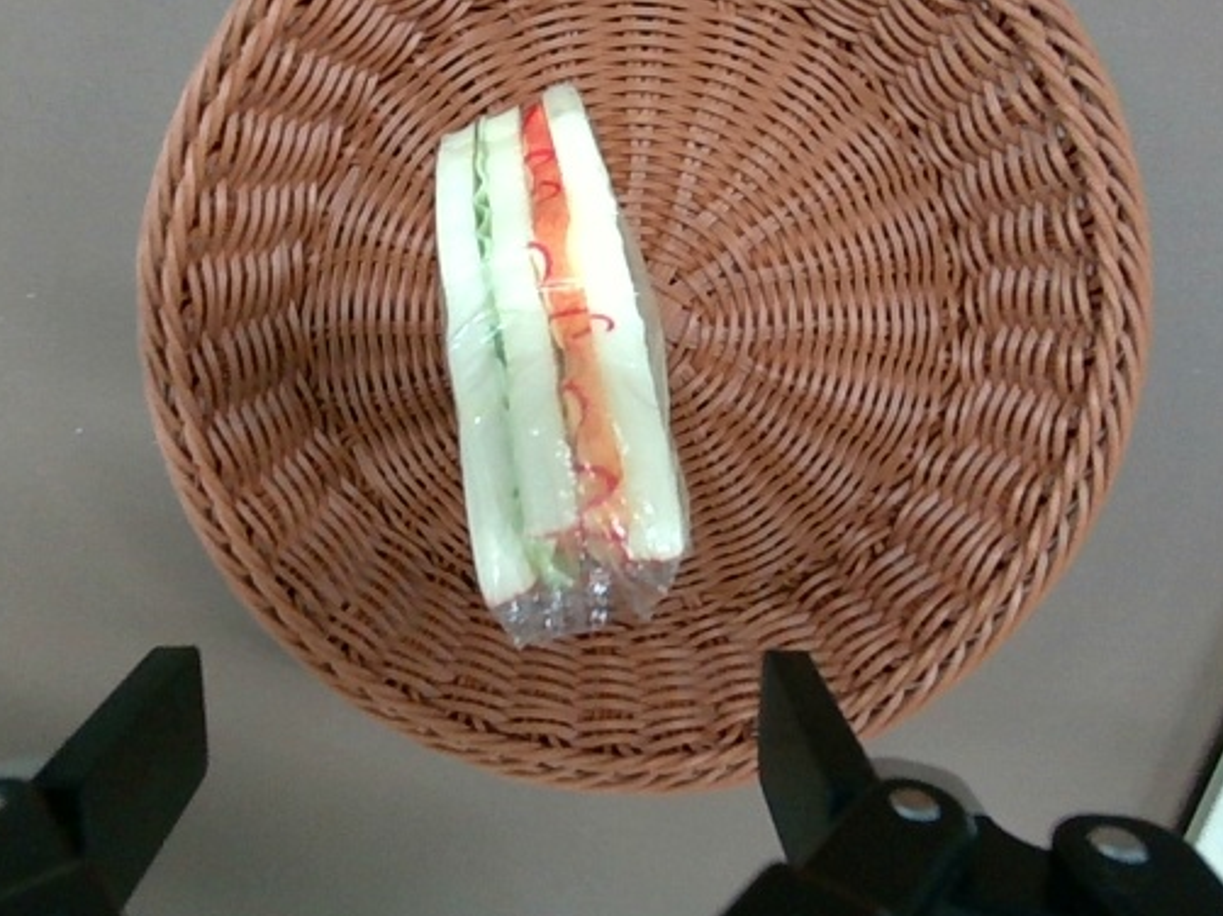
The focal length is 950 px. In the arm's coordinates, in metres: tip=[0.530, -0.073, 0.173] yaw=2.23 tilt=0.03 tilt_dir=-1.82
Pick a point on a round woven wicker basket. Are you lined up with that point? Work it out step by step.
Round woven wicker basket: at (853, 110)
Where the gripper would land: (507, 568)
Offset right in the picture: about 0.106 m
Offset up in the picture: about 0.109 m
Picture right, in the arm's axes = (cos(yaw), sin(yaw)) = (cos(2.23), sin(2.23)) = (-0.612, 0.790)
Picture up, in the arm's axes = (-sin(yaw), cos(yaw)) = (-0.790, -0.612)
Move = offset right * picture right + offset up * picture up = 0.106 * (-0.612, 0.790) + 0.109 * (-0.790, -0.612) = (-0.151, 0.017) m
New position = tip + move = (0.530, -0.073) + (-0.151, 0.017) = (0.379, -0.056) m
Distance to move = sqrt((-0.151)^2 + 0.017^2) = 0.152 m
Lined up (within 0.02 m)? 0.152 >= 0.02, so no
